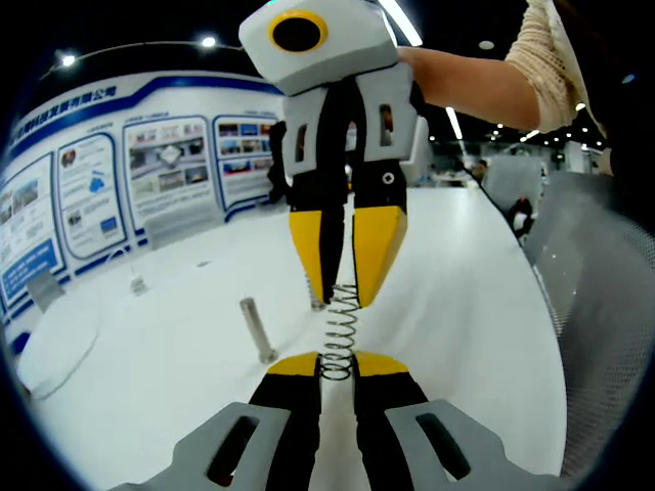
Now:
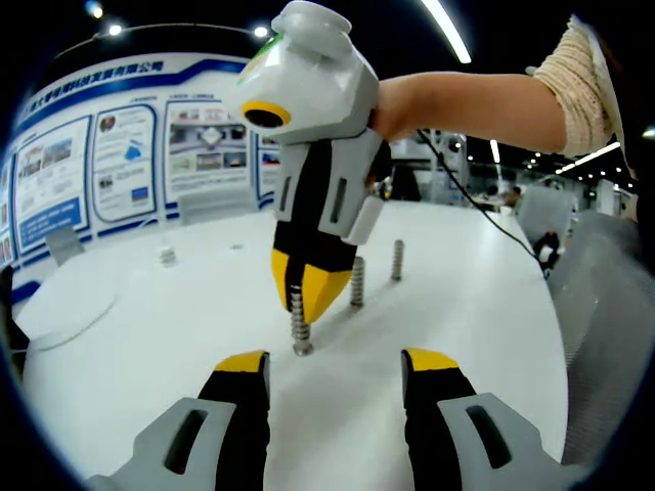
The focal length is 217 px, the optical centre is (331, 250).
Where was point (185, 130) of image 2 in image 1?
[144, 152]
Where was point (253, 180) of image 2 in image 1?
[217, 193]
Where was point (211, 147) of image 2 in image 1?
[171, 166]
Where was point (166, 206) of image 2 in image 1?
[135, 233]
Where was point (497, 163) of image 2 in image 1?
[460, 139]
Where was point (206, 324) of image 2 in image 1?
[176, 348]
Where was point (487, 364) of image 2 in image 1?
[465, 351]
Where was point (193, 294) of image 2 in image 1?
[163, 319]
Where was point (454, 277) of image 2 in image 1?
[422, 260]
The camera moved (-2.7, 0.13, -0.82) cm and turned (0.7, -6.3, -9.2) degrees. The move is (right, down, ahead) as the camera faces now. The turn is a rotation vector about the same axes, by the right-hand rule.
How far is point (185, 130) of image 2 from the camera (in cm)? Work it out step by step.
In image 1: (144, 152)
Lens distortion: too large to triangulate
Estimated depth ≈ 145.5 cm
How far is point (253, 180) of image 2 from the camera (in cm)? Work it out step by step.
In image 1: (217, 193)
Lens distortion: too large to triangulate
Estimated depth ≈ 210.0 cm
